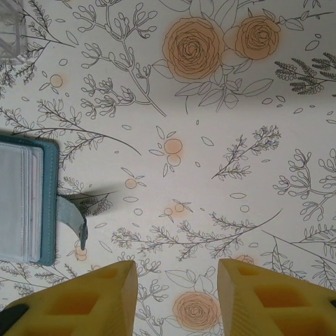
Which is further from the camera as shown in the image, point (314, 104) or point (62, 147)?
point (62, 147)

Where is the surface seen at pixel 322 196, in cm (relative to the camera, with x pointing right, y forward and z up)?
(10.9, 19.0, -2.1)

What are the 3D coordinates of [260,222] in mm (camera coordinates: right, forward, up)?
(69, 200, -40)

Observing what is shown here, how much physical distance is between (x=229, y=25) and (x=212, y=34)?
11mm

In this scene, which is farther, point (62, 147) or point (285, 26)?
point (62, 147)

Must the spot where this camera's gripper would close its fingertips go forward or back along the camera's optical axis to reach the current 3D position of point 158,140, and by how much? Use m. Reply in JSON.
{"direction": "forward", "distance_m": 0.101}

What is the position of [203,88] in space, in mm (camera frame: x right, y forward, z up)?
(24, 182, 54)

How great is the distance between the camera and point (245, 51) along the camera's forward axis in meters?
0.173

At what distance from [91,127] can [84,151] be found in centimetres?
1.8

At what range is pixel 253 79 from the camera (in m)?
0.177

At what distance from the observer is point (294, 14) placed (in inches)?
6.49

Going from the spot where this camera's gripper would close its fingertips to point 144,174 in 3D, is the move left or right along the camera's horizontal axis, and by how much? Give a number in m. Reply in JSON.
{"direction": "left", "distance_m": 0.021}

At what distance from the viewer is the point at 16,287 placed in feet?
0.795

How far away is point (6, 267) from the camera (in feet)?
0.781

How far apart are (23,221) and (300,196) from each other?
207 millimetres

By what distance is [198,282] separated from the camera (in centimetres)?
21.9

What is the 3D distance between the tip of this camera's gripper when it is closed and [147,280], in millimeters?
144

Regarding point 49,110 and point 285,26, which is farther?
point 49,110

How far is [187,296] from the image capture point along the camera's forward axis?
223 mm

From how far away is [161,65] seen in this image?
0.182 m

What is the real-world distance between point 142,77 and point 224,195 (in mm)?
101

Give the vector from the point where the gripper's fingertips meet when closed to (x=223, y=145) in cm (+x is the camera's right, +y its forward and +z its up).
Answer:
(3.5, 9.7, 5.1)

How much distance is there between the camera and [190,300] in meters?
0.224

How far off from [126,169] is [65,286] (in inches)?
5.25

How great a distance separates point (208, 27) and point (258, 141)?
0.082 meters
